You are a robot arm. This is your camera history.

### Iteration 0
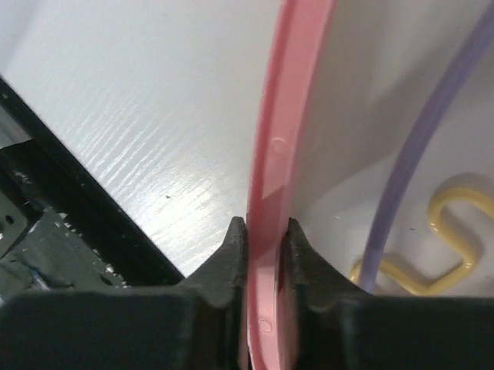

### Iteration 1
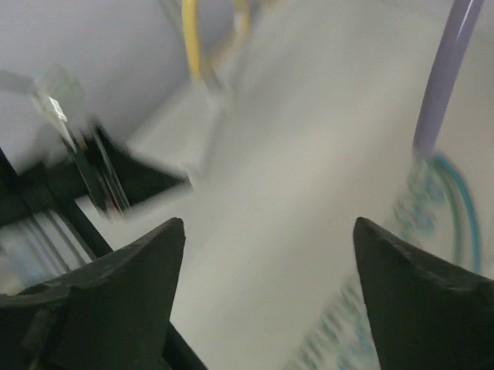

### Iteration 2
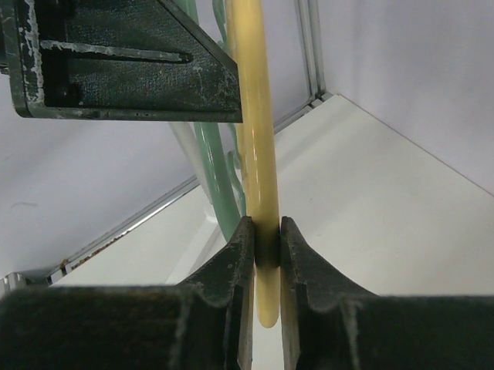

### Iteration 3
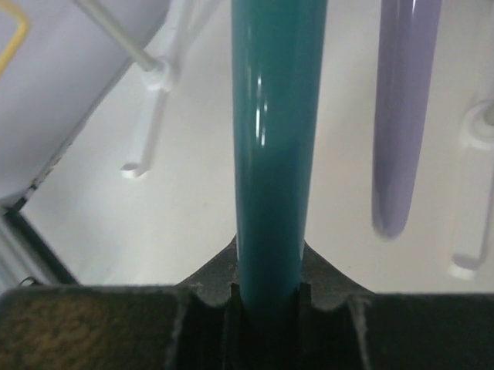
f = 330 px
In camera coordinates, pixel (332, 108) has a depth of 48 cm.
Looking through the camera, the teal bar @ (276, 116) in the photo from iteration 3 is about 6 cm away.
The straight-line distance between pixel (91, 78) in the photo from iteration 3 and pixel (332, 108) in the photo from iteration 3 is 48 cm.
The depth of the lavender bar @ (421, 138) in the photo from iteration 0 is 12 cm.
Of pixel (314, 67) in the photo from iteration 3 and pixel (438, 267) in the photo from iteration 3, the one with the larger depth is pixel (438, 267) in the photo from iteration 3.
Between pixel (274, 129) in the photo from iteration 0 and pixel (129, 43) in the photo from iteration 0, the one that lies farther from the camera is pixel (129, 43) in the photo from iteration 0.
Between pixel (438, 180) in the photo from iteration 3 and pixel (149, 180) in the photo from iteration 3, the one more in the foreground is pixel (438, 180) in the photo from iteration 3.
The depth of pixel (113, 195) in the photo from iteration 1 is 35 cm.
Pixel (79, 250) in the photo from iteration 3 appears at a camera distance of 58 cm.
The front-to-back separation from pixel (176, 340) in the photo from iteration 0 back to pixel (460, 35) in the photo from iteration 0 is 7 cm.
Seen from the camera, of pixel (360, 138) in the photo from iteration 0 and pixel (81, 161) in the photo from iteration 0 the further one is pixel (81, 161) in the photo from iteration 0.
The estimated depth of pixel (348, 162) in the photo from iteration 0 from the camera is 13 cm.
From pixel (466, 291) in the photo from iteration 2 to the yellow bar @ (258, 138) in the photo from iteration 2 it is 46 cm.
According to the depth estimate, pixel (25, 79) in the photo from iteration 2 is 12 cm from the camera.
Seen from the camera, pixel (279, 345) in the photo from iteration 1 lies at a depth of 47 cm.
